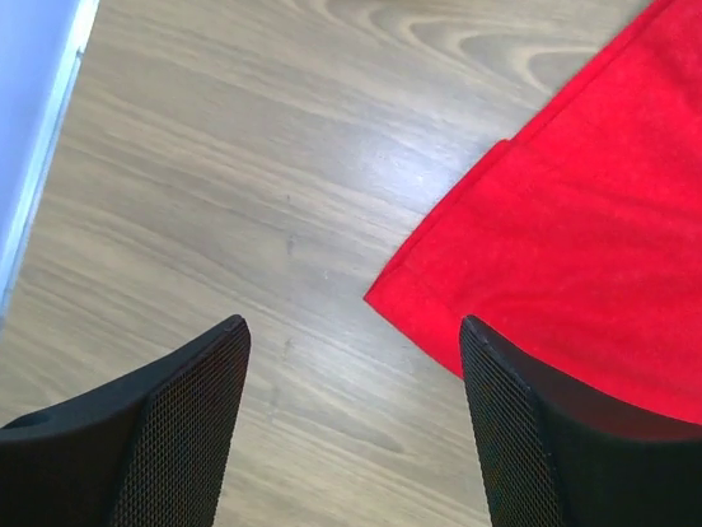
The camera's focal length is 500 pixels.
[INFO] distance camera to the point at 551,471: 74 millimetres
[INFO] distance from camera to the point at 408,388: 267 millimetres
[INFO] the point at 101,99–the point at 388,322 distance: 221 millimetres
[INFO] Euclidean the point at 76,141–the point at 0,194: 80 millimetres
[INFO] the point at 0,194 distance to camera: 346 millimetres
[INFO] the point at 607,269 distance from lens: 235 millimetres
